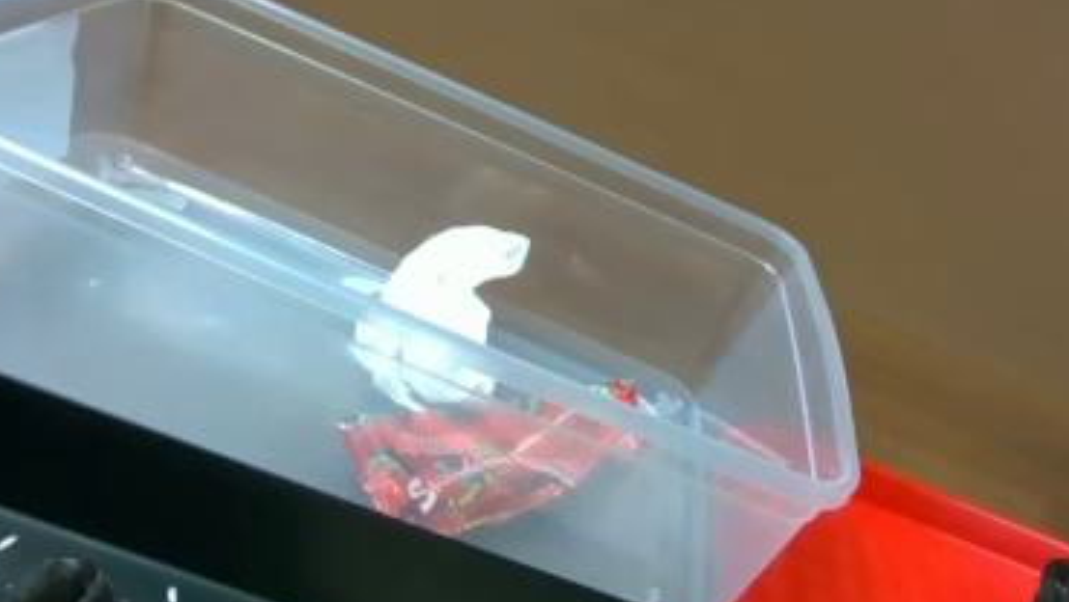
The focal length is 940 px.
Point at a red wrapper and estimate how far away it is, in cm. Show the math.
Location: (464, 467)
Endpoints: (359, 480), (601, 459)
Apparent size = sqrt((601 - 359)^2 + (480 - 459)^2) = 243 px
Real size ≈ 7.4 cm
Distance = focal length * real size / apparent size = 940 * 7.4 / 243 = 28.6 cm
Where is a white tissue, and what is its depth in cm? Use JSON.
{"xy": [470, 256], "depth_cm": 38.0}
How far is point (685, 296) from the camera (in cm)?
43.1
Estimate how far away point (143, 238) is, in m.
0.249
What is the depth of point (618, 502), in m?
0.275
